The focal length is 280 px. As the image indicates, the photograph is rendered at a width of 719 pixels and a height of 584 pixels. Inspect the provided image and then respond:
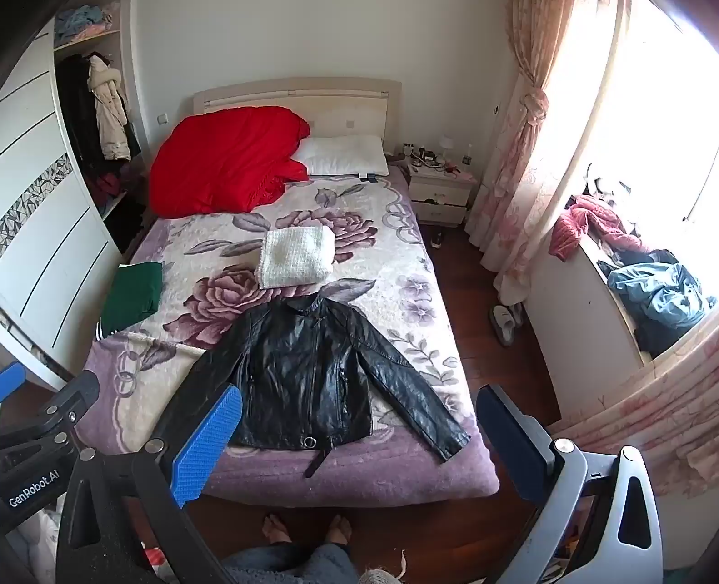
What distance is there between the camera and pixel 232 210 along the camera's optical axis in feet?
3.887

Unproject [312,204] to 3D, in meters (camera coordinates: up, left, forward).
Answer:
(0.404, 0.212, 1.226)

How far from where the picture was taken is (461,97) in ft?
4.420

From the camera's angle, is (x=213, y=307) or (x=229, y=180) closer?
(x=213, y=307)

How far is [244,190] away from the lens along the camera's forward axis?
1177mm

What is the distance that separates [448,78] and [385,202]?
0.980m

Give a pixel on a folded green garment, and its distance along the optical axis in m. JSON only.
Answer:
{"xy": [134, 294], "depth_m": 0.775}

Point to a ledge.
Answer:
[620, 303]

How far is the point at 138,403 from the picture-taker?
55.7 centimetres

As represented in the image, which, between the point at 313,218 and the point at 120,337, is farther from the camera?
the point at 313,218

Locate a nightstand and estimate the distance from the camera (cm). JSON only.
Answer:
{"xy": [441, 187], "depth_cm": 158.6}

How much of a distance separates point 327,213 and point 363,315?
0.550m

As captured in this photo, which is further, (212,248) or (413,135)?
(413,135)

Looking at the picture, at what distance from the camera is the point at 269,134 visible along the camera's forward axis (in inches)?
49.04

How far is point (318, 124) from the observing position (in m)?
1.464

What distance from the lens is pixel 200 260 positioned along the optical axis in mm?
961

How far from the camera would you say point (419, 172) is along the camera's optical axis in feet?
4.947

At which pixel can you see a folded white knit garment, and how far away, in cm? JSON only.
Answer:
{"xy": [298, 258], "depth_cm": 86.0}

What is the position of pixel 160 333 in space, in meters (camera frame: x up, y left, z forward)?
(-0.127, 0.649, 0.733)

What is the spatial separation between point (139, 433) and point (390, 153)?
1857 mm

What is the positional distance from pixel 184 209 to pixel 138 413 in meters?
1.036
